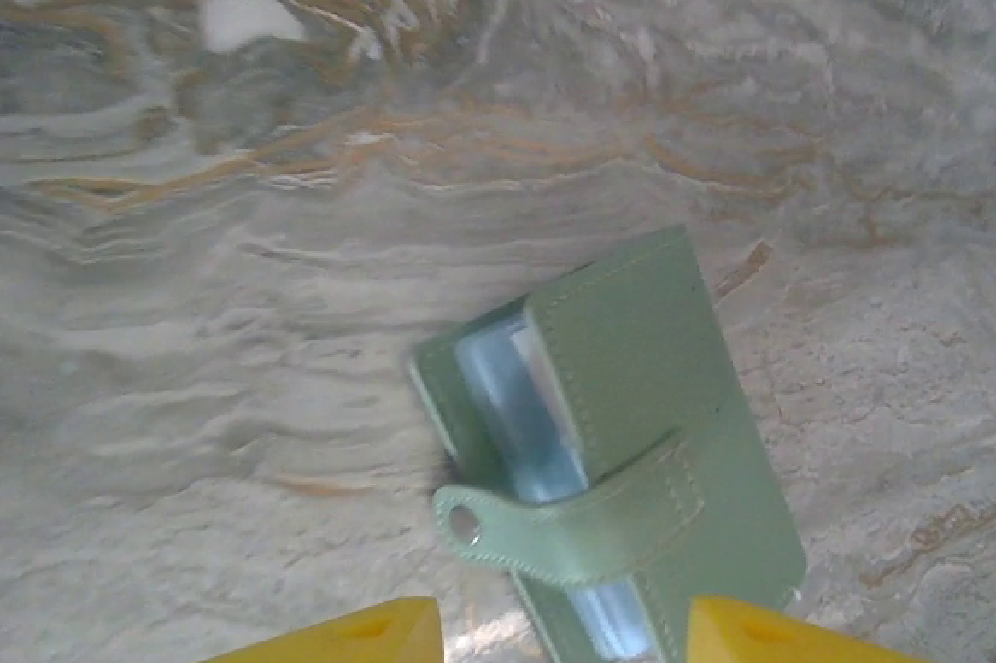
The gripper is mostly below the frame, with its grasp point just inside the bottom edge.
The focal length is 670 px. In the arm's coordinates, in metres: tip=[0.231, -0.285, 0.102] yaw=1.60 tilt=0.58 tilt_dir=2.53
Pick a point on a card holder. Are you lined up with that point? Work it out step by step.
Card holder: pixel (658, 364)
Going straight down, the gripper lands at: (443, 520)
Offset right in the picture ≈ 0.042 m
Offset up in the picture ≈ 0.040 m
Picture right, in the arm's axes = (cos(yaw), sin(yaw)) = (cos(1.60), sin(1.60)) = (-0.029, 1.000)
Picture up, in the arm's axes = (-sin(yaw), cos(yaw)) = (-1.000, -0.029)
Move = offset right × picture right + offset up × picture up = 0.042 × (-0.029, 1.000) + 0.040 × (-1.000, -0.029) = (-0.041, 0.041) m
Goal = tip + move = (0.231, -0.285) + (-0.041, 0.041) = (0.190, -0.244) m
Length of the move = √((-0.041)² + 0.041²) = 0.058 m
Lined up (within 0.02 m)? 0.058 ≥ 0.02, so no
